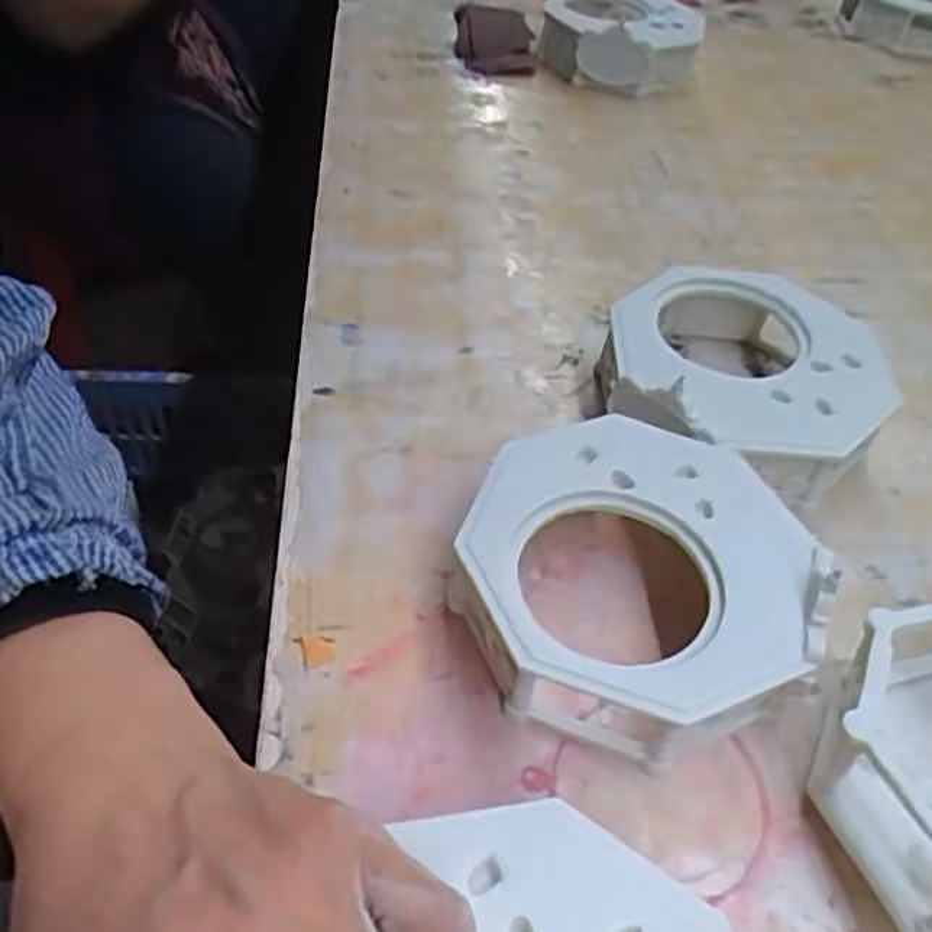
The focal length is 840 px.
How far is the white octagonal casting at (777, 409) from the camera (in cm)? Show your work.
Edges: (613, 305), (873, 438)
Actual span ≈ 12.7 cm
Apparent span = sqrt((873 - 613)^2 + (438 - 305)^2) = 292 px
Depth = focal length * actual span / apparent span = 840 * 12.7 / 292 = 36.5 cm
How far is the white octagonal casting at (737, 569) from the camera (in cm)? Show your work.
Edges: (452, 582), (839, 582)
Actual span ≈ 13.3 cm
Apparent span = 839 - 452 = 387 px
Depth = focal length * actual span / apparent span = 840 * 13.3 / 387 = 28.9 cm
